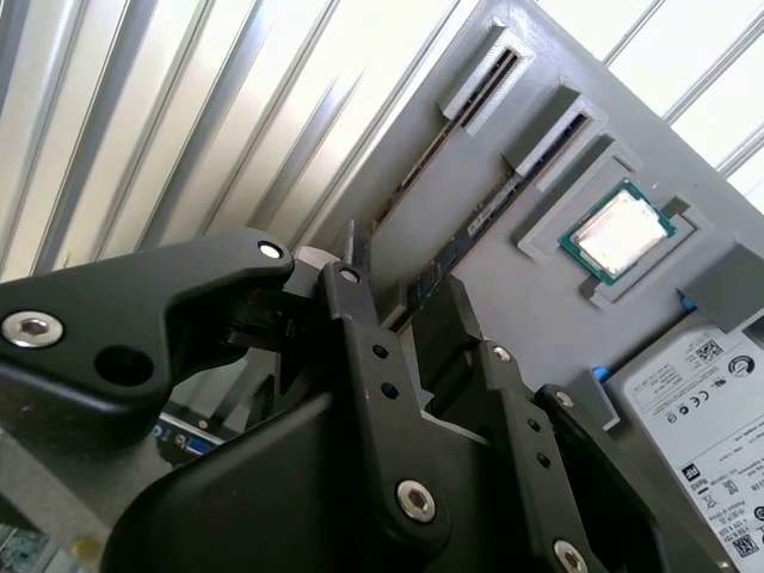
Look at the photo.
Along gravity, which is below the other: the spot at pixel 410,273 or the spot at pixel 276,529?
spot at pixel 410,273
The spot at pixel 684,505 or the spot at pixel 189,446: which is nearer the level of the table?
spot at pixel 189,446
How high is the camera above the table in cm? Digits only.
20.7
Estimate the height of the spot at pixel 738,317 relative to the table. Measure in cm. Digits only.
3.2
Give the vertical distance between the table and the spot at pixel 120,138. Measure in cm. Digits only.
0.0
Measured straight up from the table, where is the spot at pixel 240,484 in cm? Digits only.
16.8
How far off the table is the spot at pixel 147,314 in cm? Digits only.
14.9
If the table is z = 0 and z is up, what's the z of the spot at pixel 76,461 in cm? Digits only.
17.0
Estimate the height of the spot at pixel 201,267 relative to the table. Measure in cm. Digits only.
13.0
